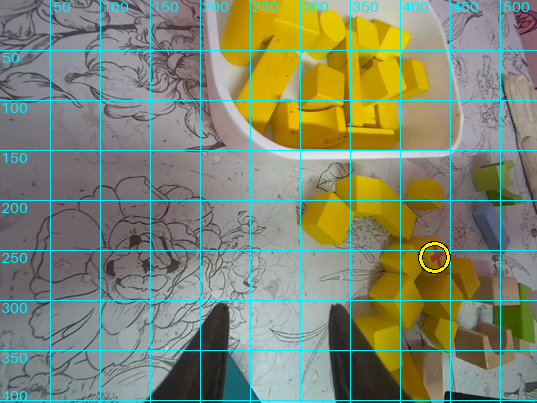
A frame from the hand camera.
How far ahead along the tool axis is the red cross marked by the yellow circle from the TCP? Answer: That'd be 4.8 inches.
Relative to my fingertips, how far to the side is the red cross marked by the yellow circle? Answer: That's 6.0 inches right.
